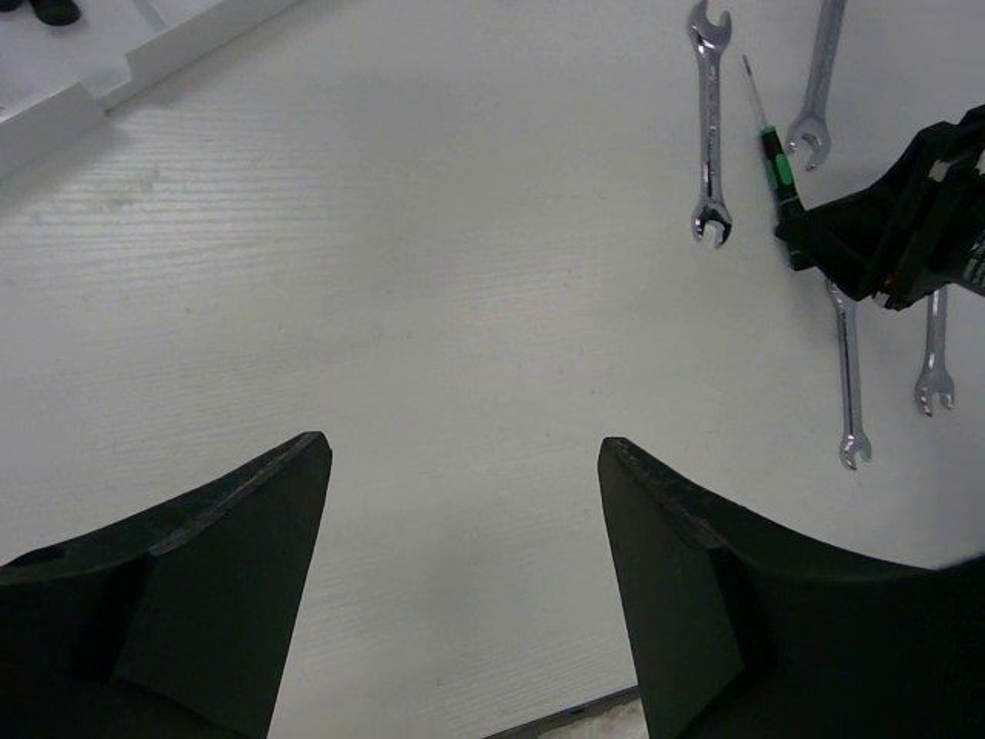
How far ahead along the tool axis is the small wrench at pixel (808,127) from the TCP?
314 millimeters.
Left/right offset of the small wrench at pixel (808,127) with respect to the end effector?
Right by 226 millimeters.
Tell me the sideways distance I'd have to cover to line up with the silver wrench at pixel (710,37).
Right by 149 millimeters.
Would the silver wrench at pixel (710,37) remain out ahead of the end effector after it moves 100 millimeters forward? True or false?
True.
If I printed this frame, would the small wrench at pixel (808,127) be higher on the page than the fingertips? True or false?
True.
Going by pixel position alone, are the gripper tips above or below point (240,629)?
Above.
